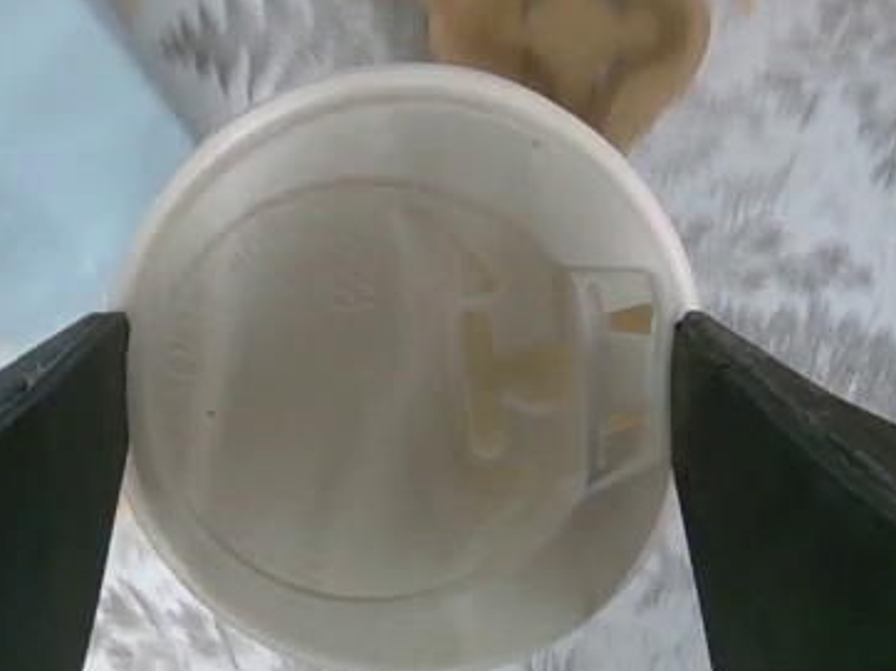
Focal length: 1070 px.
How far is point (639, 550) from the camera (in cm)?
14.6
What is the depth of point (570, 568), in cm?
14.7
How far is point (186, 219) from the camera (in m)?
0.151
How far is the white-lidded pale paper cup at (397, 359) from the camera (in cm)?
15.0
